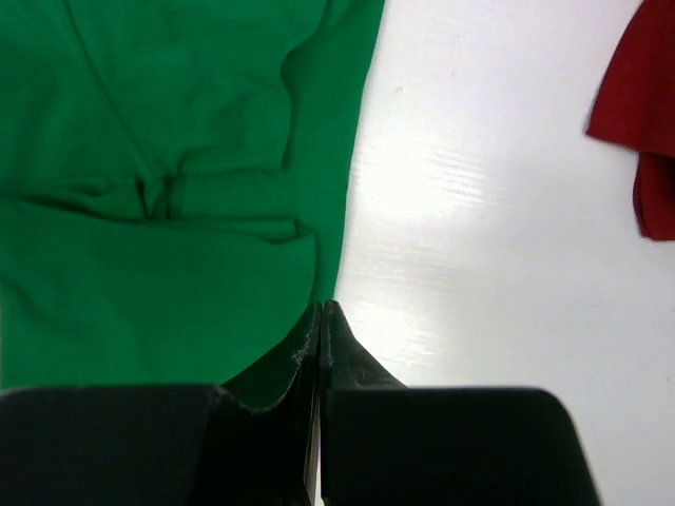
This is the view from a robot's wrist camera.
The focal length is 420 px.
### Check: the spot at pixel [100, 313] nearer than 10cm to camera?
No.

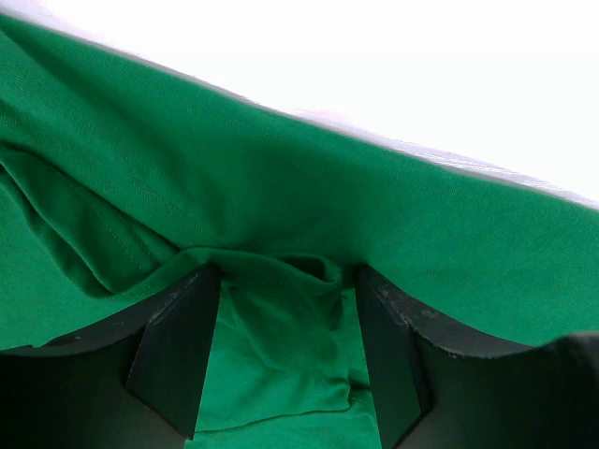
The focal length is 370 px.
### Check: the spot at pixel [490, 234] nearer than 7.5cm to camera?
No.

